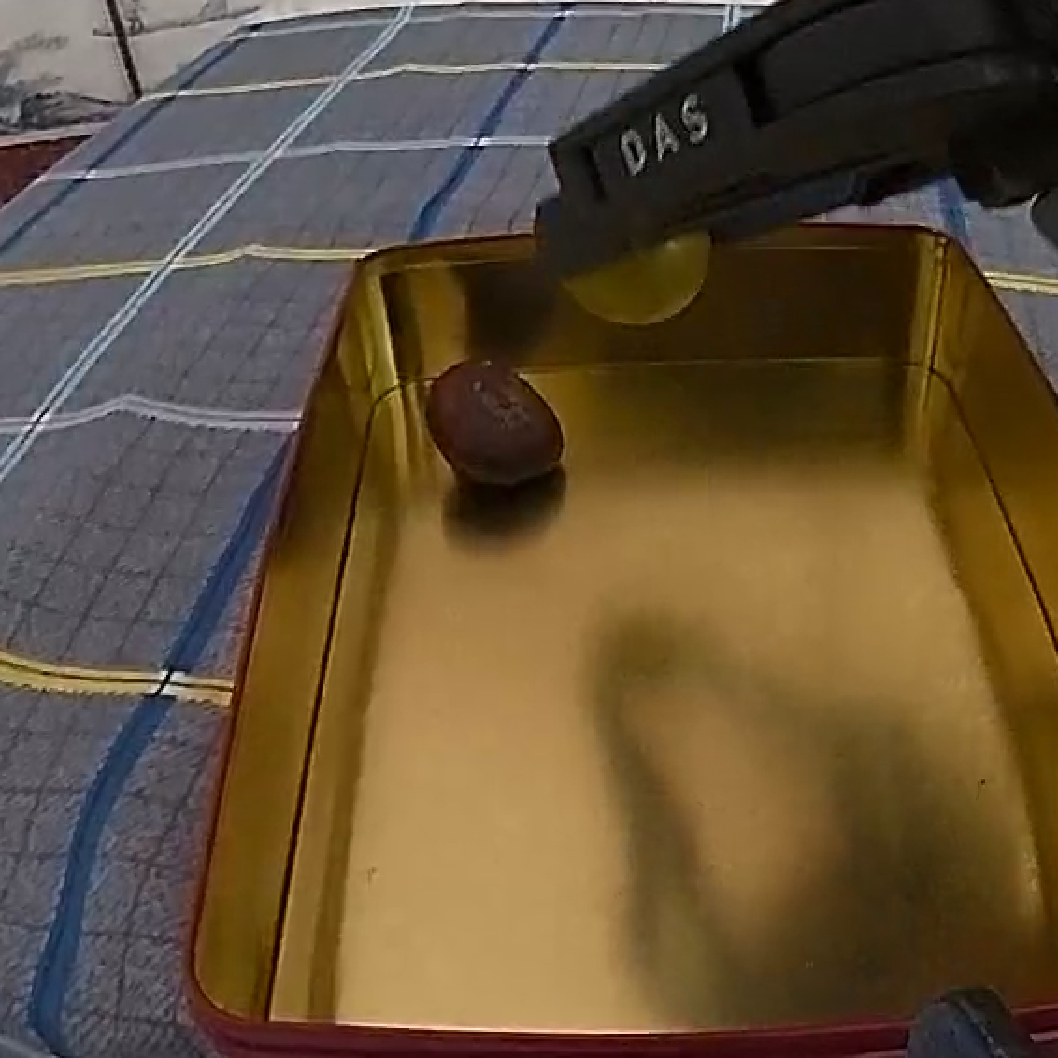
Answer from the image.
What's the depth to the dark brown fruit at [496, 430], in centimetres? around 29.5cm
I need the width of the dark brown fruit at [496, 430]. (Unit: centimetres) around 3.1cm
